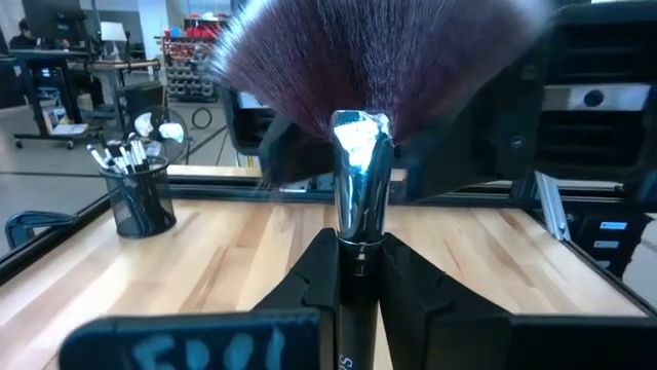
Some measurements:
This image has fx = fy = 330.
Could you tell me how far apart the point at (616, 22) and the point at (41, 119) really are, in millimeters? It comes to 4531 millimeters.
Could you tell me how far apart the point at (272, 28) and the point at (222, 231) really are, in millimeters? It comes to 445 millimeters.
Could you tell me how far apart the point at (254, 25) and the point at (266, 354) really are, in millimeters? It comes to 81 millimeters.
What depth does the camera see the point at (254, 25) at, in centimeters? The camera is 8.7 centimeters from the point at (254, 25).
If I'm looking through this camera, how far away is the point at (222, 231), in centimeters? About 49.3 centimeters from the camera.
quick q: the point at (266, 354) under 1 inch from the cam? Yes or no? No.
